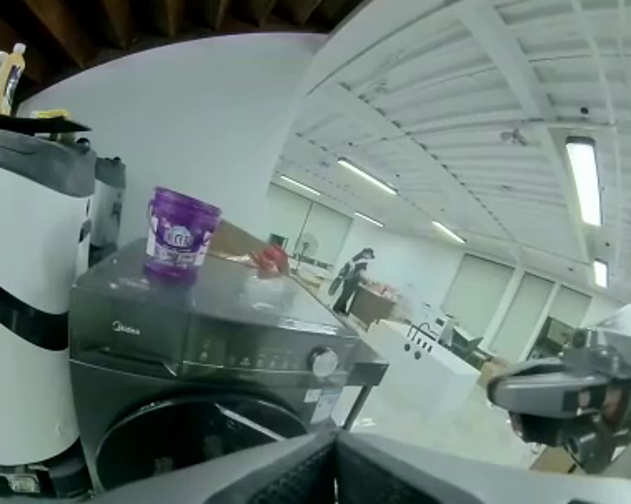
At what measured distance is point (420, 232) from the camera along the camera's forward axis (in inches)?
245.57

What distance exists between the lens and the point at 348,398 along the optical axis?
2.01 metres

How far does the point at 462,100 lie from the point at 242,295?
2582 mm

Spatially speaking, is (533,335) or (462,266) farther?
(462,266)

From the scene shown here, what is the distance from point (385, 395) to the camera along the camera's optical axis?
266.7 centimetres

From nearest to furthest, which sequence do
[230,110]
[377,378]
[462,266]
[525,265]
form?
[377,378] → [230,110] → [525,265] → [462,266]

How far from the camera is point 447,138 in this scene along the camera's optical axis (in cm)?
272.0

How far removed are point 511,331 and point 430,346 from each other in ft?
10.43

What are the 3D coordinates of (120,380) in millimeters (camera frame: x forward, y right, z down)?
(354, -362, 214)

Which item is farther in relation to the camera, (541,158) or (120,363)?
(541,158)

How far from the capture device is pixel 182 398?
38.0 cm

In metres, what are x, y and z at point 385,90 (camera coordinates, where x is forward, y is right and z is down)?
(2.436, 0.690, -1.705)

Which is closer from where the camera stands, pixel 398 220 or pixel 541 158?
pixel 541 158

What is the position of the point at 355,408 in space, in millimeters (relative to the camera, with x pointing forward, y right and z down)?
(1270, 232, 914)

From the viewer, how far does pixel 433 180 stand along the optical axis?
3878mm

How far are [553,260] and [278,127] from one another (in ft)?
17.36

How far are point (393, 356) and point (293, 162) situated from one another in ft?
15.57

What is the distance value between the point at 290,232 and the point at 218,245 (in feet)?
16.49

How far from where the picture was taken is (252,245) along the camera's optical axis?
63.01 inches

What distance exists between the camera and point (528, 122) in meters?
1.69

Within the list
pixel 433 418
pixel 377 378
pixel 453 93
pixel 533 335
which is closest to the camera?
pixel 377 378

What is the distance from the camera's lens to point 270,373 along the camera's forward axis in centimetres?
46.9

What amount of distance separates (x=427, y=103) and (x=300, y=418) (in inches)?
113.79
